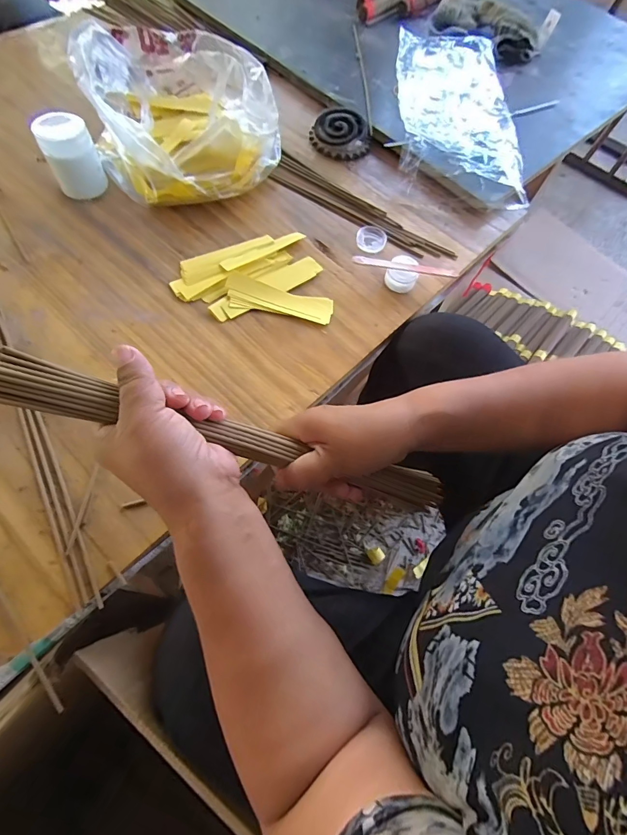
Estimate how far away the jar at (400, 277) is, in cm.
45.5
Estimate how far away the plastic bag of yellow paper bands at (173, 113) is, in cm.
47.4
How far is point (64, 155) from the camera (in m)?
0.42
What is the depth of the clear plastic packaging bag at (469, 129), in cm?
57.5
